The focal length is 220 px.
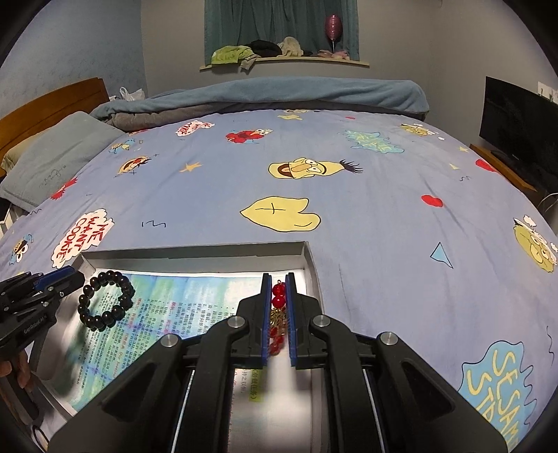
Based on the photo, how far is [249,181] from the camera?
0.344 m

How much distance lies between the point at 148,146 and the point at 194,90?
0.474 meters

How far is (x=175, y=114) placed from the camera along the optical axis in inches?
32.96

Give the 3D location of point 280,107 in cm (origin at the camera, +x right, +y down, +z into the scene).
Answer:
(2.0, -53.3, 84.3)

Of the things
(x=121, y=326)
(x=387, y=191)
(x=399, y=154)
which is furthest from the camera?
(x=399, y=154)

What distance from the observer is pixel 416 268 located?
0.588ft

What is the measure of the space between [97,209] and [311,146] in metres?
0.488

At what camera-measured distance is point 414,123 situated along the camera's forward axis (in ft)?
2.127

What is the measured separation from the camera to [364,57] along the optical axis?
1.422 m

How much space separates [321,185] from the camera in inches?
12.45

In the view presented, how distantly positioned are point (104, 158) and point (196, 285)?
0.773 metres

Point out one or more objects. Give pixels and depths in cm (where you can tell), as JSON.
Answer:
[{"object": "tray", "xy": [307, 260], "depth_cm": 17.0}, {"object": "red bead strand", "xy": [278, 296]}]

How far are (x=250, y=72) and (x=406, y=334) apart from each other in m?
2.196

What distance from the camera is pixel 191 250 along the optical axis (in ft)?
0.607

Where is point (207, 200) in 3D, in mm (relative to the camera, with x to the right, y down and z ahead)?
(-104, -43, 312)

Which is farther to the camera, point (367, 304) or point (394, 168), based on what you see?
point (394, 168)

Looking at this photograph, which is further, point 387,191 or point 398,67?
point 398,67

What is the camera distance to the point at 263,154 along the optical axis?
43.0 cm
